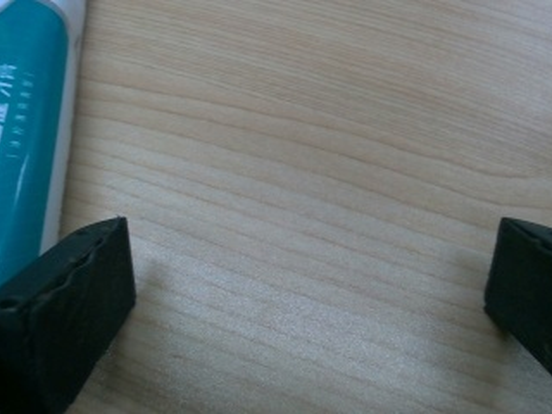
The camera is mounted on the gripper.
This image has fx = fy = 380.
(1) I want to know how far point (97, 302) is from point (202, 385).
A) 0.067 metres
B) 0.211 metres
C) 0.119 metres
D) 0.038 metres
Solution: D
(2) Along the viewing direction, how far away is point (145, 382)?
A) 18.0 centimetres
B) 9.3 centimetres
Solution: B
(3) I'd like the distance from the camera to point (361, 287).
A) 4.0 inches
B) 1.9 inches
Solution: A
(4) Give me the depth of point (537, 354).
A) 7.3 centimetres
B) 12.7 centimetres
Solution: A
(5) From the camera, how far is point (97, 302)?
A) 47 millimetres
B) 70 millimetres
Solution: B
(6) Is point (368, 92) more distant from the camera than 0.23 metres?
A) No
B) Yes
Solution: A
